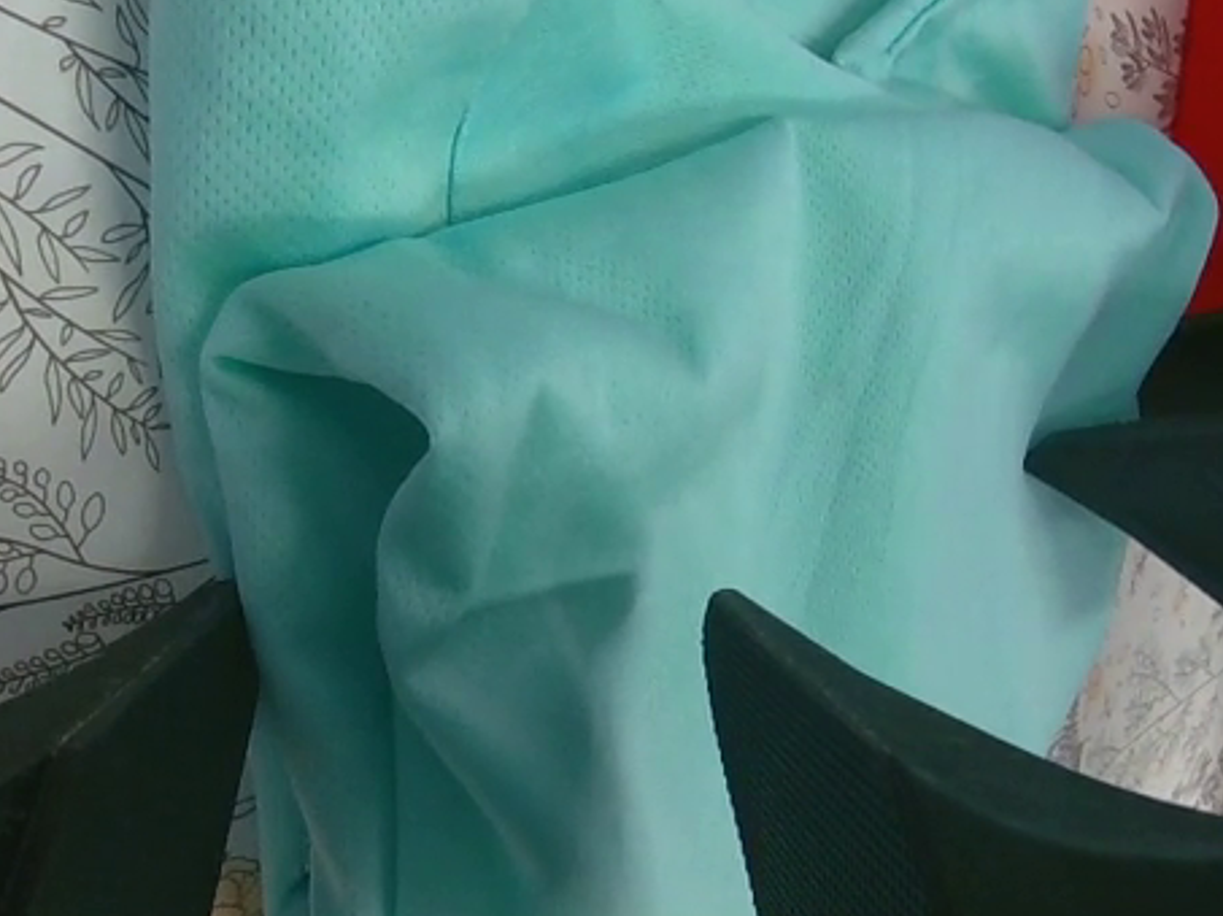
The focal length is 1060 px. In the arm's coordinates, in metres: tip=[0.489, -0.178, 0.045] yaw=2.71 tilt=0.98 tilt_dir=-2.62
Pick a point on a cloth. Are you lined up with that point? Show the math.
Cloth: at (641, 247)
Going straight down, the gripper lands at: (474, 608)
Gap right in the image: about 0.025 m
Gap up in the image: about 0.051 m
Image right, in the arm's axes = (cos(yaw), sin(yaw)) = (cos(2.71), sin(2.71)) = (-0.908, 0.418)
Image up, in the arm's axes = (-sin(yaw), cos(yaw)) = (-0.418, -0.908)
Move = gap right * image right + gap up * image up = 0.025 * (-0.908, 0.418) + 0.051 * (-0.418, -0.908) = (-0.044, -0.036) m
Target = tip + move = (0.489, -0.178) + (-0.044, -0.036) = (0.445, -0.214) m
Distance to move = sqrt((-0.044)^2 + (-0.036)^2) = 0.057 m
Lined up (within 0.02 m)? 0.057 >= 0.02, so no
